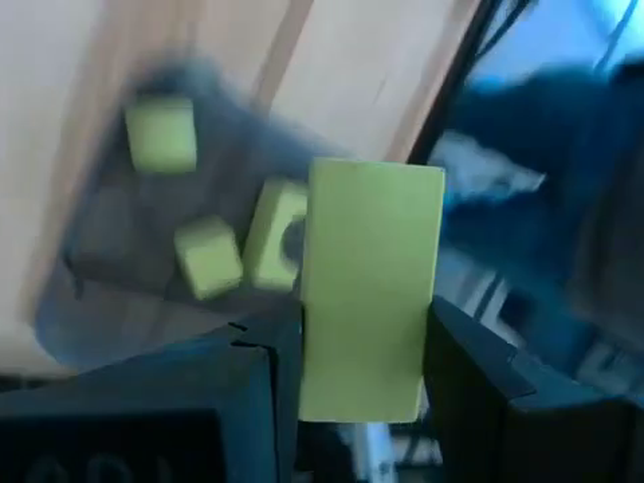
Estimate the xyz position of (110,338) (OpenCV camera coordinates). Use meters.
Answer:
(-0.134, 0.062, 0.273)

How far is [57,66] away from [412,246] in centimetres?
21.8

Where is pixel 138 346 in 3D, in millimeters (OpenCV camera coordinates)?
(-120, 69, 283)

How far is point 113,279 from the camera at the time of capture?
26.4 cm

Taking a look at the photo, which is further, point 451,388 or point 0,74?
point 0,74

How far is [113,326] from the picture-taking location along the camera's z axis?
0.272m

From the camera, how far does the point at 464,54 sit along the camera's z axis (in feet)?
1.193

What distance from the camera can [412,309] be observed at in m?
0.097

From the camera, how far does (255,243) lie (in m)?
0.278

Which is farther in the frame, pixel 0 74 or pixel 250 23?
pixel 250 23

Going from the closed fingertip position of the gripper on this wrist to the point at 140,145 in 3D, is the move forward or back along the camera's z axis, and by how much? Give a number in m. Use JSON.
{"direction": "forward", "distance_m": 0.127}

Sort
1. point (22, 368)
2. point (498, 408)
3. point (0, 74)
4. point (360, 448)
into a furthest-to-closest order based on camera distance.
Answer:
point (360, 448) → point (22, 368) → point (0, 74) → point (498, 408)

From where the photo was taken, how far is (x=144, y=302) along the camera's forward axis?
0.278 metres

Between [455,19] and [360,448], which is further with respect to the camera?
[455,19]

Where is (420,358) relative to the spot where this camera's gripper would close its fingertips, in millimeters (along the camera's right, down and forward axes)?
(13, 6, -12)

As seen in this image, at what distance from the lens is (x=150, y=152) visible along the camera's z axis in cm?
23.7

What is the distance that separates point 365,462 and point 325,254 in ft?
0.845

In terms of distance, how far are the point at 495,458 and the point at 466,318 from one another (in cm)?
3.2

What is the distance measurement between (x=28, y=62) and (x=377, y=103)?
22.2 centimetres

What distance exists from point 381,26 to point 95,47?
19.1 centimetres

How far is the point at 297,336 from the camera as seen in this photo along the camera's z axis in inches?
3.52

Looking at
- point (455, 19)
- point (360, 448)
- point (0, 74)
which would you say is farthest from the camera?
point (455, 19)

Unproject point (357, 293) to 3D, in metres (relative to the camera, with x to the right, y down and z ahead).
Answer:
(0.008, 0.011, 0.096)

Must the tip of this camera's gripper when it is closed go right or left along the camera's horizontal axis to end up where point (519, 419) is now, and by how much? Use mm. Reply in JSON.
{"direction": "right", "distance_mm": 18}

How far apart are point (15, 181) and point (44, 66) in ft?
0.200

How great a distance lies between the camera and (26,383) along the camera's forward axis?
0.831 ft

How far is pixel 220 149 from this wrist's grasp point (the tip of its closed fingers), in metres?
0.199
